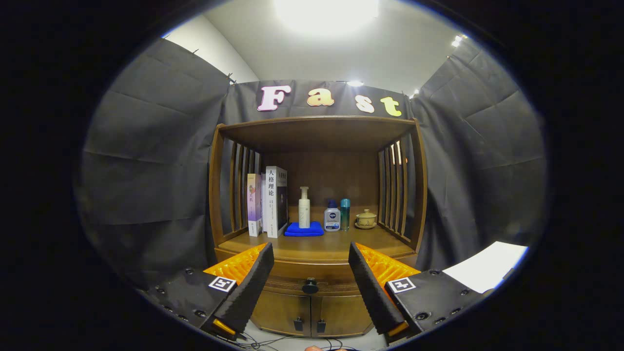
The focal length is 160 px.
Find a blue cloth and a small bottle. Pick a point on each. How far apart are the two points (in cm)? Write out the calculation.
Blue cloth: pixel (315, 230), depth ≈ 52.1 cm
Small bottle: pixel (332, 213), depth ≈ 56.6 cm
Gap across the image ≈ 8.6 cm
Depth gap = 56.6 − 52.1 = 4.5 cm
Total distance = √(gap across the image² + depth gap²) = √(8.6² + 4.5²) = 9.7 cm
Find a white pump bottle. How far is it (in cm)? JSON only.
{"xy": [304, 201], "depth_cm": 57.9}
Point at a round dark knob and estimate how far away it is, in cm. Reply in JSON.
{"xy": [310, 288], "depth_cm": 27.8}
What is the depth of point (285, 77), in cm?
208.3
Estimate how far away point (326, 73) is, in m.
1.948
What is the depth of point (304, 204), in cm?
57.7
